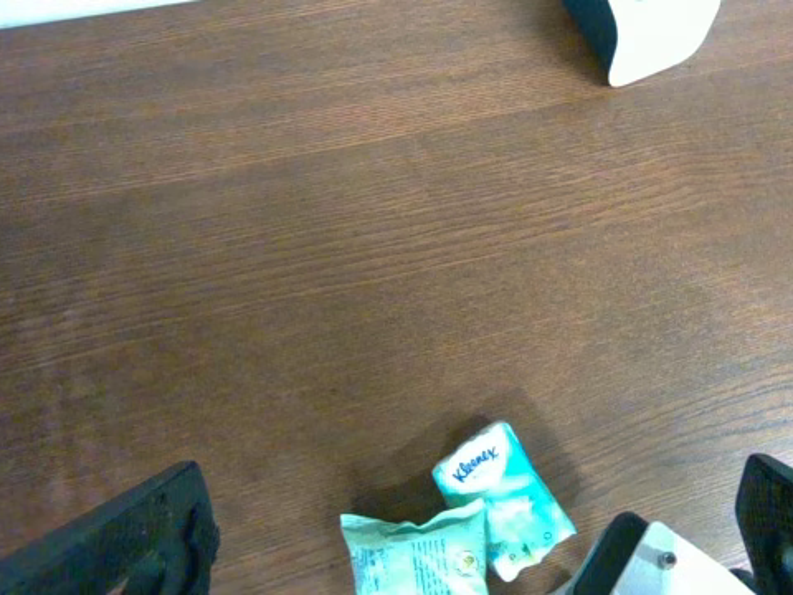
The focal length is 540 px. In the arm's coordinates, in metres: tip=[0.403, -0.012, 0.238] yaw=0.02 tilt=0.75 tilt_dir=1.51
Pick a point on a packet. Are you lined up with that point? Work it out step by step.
Packet: at (488, 471)
Spot straight below the gripper: (445, 470)
Gap right in the image ≈ 0.024 m
Gap up in the image ≈ 0.000 m
Image right, in the arm's axes = (cos(yaw), sin(yaw)) = (cos(0.02), sin(0.02)) = (1.000, 0.020)
Image up, in the arm's axes = (-sin(yaw), cos(yaw)) = (-0.020, 1.000)
Move = gap right × image right + gap up × image up = 0.024 × (1.000, 0.020) + 0.000 × (-0.020, 1.000) = (0.024, 0.000) m
Goal = tip + move = (0.403, -0.012) + (0.024, 0.000) = (0.427, -0.012) m
Length of the move = √(0.024² + 0.000²) = 0.024 m
Lined up (within 0.02 m)? 0.024 ≥ 0.02, so no
